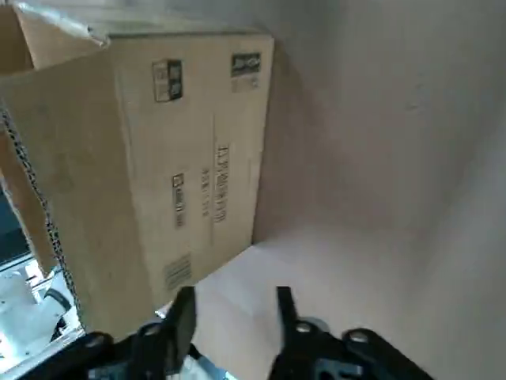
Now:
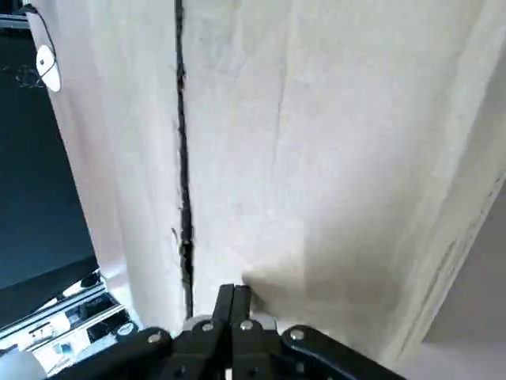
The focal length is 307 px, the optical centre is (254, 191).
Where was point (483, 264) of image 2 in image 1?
[264, 190]
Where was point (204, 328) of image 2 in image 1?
on the gripper
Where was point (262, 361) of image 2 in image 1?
on the gripper
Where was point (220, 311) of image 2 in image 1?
on the gripper
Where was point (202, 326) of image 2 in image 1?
on the gripper
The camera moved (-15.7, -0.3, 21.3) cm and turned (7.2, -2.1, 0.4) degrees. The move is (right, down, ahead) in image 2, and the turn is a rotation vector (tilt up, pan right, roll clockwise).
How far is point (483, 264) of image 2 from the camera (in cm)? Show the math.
Same point in image 1: (264, 190)
Lens distortion: small
With the camera's turn undone = (264, 190) rotated by (-7.2, 2.1, -0.4) degrees = (276, 229)
Disparity in x = 276 - 483 = -207 px
Pixels from centre = 276 - 254 = 22 px
Depth = (focal length * move right - pixels from centre * move ahead) / disparity = (307 * (-15.7) - 22 * 21.3) / (-207) = (-4819.9 - 468.6) / (-207) = -5288.5 / (-207) = 25.5 cm
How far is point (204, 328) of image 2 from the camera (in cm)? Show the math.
Same point in image 1: it moves with the camera, so can't triangulate
Estimated depth ~ 10.7 cm
